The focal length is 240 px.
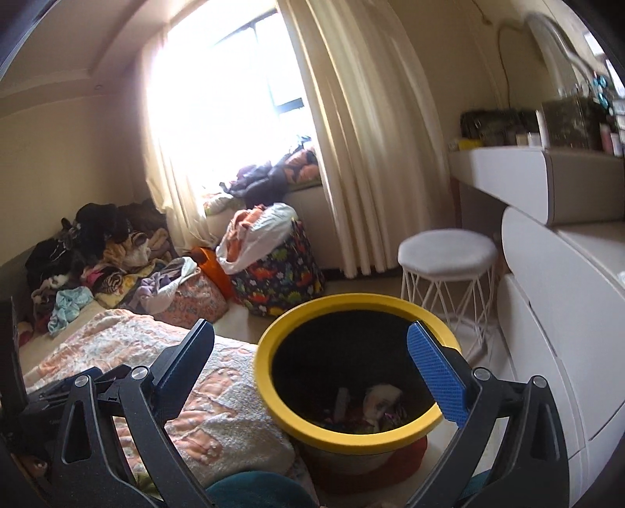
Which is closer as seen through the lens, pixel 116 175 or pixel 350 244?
pixel 350 244

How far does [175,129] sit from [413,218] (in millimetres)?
1857

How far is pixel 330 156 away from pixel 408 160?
0.40m

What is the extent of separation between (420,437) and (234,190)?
1.86 metres

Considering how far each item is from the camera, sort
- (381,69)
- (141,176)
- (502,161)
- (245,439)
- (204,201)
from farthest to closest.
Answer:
(141,176) > (204,201) > (381,69) > (502,161) > (245,439)

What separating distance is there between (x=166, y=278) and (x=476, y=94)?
2.15 meters

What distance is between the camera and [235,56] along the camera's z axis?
6.024 feet

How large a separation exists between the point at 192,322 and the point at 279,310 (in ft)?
1.99

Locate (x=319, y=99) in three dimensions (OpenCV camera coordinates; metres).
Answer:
(0.043, -0.826, 1.064)

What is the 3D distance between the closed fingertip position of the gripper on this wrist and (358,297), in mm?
288

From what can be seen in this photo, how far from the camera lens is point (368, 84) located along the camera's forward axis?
3.268 feet

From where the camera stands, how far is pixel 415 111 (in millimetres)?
946

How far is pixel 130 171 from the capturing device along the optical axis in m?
2.06

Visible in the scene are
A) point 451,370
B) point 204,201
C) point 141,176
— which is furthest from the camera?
point 141,176

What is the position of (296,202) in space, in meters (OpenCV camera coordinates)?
(-0.091, -0.342, 1.486)

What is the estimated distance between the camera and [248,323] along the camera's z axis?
1.42 m

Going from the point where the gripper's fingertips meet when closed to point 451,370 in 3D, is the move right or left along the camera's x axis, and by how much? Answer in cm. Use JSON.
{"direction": "right", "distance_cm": 5.2}

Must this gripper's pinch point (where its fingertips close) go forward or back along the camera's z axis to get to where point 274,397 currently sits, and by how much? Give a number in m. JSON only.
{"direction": "forward", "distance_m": 0.096}

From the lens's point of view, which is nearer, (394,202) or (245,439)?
(245,439)

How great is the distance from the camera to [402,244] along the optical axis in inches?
32.47

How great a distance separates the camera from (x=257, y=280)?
1.25m

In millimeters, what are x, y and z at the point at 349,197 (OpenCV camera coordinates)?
(202, -311, 1221)

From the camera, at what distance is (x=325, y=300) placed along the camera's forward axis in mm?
401

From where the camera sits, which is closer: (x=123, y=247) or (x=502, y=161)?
(x=502, y=161)

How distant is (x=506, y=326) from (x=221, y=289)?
67.88 inches

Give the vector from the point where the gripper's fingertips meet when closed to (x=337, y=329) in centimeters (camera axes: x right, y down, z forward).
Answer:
(4.4, 8.8, 26.7)

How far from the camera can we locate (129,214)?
1556 millimetres
